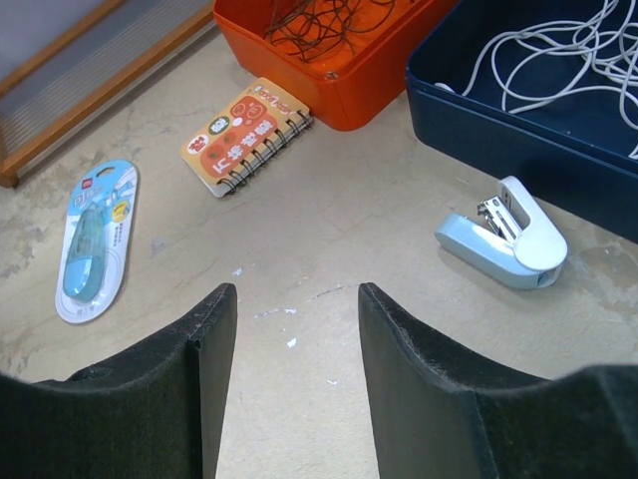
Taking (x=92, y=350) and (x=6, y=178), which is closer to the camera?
(x=92, y=350)

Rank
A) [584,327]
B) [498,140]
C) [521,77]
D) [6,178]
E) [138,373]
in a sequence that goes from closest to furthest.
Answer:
[138,373] → [584,327] → [498,140] → [521,77] → [6,178]

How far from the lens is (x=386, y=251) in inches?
11.43

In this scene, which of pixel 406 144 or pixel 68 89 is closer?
pixel 406 144

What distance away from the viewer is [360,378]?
25.7 centimetres

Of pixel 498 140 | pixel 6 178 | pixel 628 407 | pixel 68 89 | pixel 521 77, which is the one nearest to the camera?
pixel 628 407

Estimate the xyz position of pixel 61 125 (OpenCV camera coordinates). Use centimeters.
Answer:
(-27.2, -12.0, 44.4)

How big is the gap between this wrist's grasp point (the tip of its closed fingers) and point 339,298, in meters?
0.139

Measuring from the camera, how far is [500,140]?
258 mm

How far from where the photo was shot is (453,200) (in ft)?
0.963

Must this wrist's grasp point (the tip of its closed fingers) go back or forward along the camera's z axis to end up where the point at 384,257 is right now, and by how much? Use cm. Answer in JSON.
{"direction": "forward", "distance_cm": 13.9}

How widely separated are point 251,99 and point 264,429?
27.5cm

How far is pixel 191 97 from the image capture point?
0.436 m

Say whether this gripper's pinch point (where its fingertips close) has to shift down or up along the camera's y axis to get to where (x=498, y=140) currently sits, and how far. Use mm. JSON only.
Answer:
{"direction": "up", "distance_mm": 76}

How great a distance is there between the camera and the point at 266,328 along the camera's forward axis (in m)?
0.290

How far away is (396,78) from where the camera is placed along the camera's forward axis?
1.110 feet

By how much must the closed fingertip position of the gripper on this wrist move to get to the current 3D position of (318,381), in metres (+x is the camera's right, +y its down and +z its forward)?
(0.007, 0.069, 0.114)

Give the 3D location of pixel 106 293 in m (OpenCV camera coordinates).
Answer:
(-0.174, 0.044, 0.344)

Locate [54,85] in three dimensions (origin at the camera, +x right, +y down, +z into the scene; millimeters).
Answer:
(-322, -187, 512)

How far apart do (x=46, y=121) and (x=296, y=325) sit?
40.4cm

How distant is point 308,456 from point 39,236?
1.112ft

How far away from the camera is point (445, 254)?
277mm

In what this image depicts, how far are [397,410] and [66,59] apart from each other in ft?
2.013

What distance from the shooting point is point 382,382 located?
10.3cm

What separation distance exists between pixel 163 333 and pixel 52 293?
33.8cm

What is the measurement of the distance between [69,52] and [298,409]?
53.6 cm
